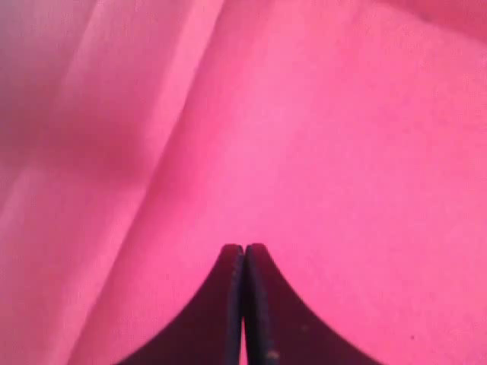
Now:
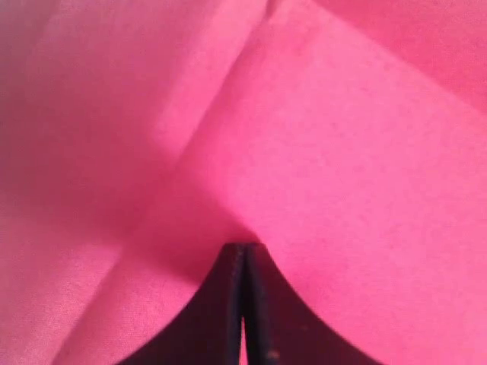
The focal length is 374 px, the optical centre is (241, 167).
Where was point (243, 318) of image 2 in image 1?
on the gripper
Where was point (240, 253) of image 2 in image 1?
on the gripper
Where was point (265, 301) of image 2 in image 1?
on the gripper
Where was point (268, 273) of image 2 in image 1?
on the gripper
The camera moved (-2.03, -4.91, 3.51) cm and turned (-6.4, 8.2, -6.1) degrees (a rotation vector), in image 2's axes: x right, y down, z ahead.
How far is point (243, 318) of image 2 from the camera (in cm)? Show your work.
In image 1: it moves with the camera, so can't triangulate
Depth ≈ 10.4 cm
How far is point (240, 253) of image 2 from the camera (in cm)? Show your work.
In image 1: it moves with the camera, so can't triangulate
Depth ≈ 10.7 cm
